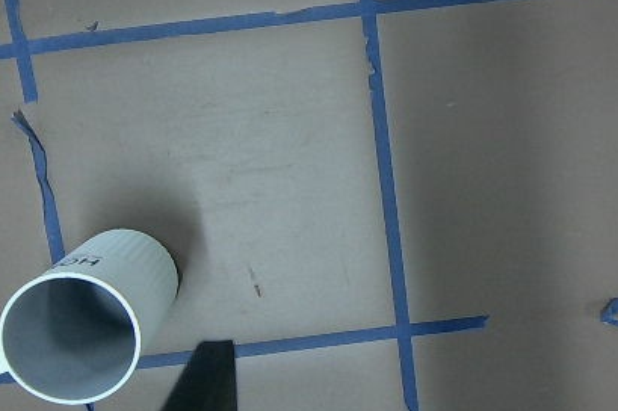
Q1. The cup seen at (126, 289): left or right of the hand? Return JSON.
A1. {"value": "left"}

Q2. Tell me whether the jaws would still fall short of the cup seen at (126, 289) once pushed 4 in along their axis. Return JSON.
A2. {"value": true}

